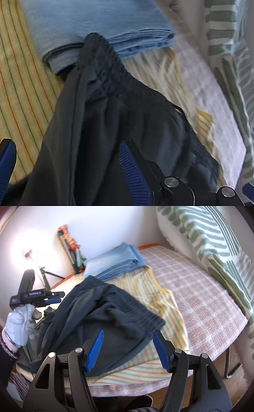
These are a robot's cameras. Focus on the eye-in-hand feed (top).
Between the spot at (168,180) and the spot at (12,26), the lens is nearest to the spot at (168,180).
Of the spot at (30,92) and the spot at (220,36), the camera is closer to the spot at (30,92).
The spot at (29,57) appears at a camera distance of 16 centimetres.
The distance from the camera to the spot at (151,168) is 9 centimetres.
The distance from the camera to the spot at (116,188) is 16 centimetres.
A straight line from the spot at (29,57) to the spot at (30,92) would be 3 centimetres long.
